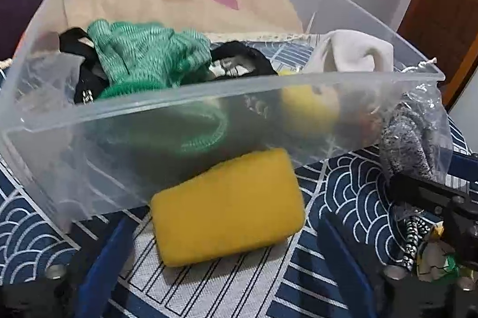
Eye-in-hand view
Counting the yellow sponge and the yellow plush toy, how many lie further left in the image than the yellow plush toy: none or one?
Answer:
one
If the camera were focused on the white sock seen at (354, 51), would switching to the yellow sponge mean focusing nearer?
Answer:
yes
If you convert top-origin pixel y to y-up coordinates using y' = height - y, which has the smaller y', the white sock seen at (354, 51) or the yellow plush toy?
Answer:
the yellow plush toy
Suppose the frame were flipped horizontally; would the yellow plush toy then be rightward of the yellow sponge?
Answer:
no
